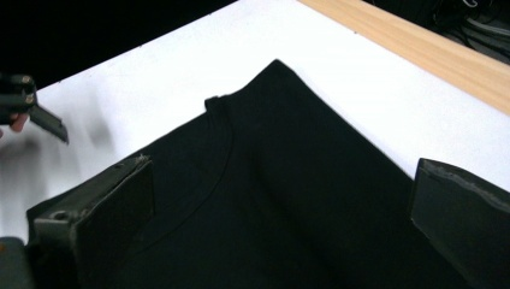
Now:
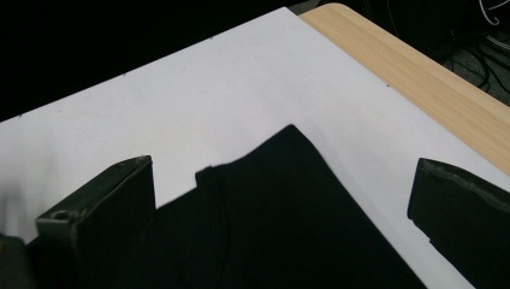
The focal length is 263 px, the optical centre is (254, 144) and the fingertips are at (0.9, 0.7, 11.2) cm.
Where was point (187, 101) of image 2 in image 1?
[193, 59]
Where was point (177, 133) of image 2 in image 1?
[188, 82]
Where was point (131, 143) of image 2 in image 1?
[152, 92]
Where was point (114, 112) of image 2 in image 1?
[136, 72]
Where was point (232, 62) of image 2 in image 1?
[229, 28]
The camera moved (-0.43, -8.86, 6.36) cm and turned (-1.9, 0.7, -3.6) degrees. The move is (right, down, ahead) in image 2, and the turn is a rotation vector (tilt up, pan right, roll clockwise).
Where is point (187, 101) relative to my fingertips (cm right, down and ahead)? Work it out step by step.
Match in image 1: (193, 59)
Lens distortion: small
Corrected for the turn = (193, 59) rotated by (1.9, -0.7, 3.6) degrees = (195, 45)
Disparity in y = 45 - 101 = -56 px
Pixels from centre = 45 - 144 = -99 px
Depth = (focal length * move down - pixels from centre * move ahead) / disparity = (263 * (-8.86) - (-99) * 6.36) / (-56) = (-2330.18 - (-629.64)) / (-56) = -1700.54 / (-56) = 30.4 cm
Right of the camera: about -7.9 cm
Down from the camera: about -5.0 cm
Offset = (right, down, depth) - fingertips = (-7.9, -5.0, 30.4) - (0.9, 0.7, 11.2) = (-8.8, -5.7, 19.2) cm
Would the fingertips close on that exact spot? no
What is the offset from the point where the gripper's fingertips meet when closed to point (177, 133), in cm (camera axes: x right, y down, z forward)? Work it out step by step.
Match in image 1: (188, 82)
Lens distortion: small
Corrected for the turn = (188, 82) rotated by (1.9, -0.7, 3.6) degrees = (188, 68)
Disparity in y = 68 - 133 = -65 px
Pixels from centre = 68 - 144 = -76 px
Depth = (focal length * move down - pixels from centre * move ahead) / disparity = (263 * (-8.86) - (-76) * 6.36) / (-65) = (-2330.18 - (-483.36)) / (-65) = -1846.82 / (-65) = 28.4 cm
Right of the camera = (x - centre x) * depth / focal length = (177 - 254) * 28.4 / 263 = -8.3 cm
Down from the camera = (y - centre y) * depth / focal length = (133 - 144) * 28.4 / 263 = -1.2 cm
Offset = (right, down, depth) - fingertips = (-8.3, -1.2, 28.4) - (0.9, 0.7, 11.2) = (-9.2, -1.9, 17.2) cm
Would the fingertips close on that exact spot? no
